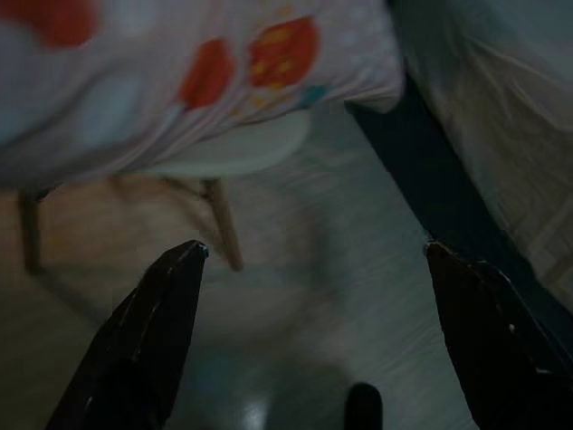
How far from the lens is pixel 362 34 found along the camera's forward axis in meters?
0.343

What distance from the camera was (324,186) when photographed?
87.5 centimetres

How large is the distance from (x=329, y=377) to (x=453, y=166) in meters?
0.502

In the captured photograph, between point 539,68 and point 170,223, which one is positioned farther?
point 170,223

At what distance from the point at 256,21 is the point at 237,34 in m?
0.019

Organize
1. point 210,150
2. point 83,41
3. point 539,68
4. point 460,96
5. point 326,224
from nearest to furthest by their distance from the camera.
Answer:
point 83,41, point 210,150, point 539,68, point 460,96, point 326,224

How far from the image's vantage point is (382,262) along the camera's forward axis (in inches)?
33.31

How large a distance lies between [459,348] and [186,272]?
0.068 meters

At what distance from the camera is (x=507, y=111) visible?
2.136 feet

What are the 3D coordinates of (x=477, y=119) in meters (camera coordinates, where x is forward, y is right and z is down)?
(0.701, 0.355, -0.177)

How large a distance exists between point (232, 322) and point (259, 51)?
0.583m

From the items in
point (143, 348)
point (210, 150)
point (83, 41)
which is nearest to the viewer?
point (143, 348)

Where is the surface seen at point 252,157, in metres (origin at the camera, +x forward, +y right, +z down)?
(0.359, -0.032, -0.054)

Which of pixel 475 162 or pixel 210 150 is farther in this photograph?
pixel 475 162

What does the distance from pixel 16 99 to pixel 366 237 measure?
0.750 meters

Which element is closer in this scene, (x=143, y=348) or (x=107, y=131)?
(x=143, y=348)

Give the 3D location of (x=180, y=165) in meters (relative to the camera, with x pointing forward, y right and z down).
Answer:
(0.329, -0.092, -0.043)

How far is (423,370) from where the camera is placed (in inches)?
31.15

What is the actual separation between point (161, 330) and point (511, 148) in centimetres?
74.1

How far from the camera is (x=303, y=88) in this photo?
333 mm

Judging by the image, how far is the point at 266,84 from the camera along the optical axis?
30.8cm

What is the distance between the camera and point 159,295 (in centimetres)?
7.9

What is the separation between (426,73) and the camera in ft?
2.460
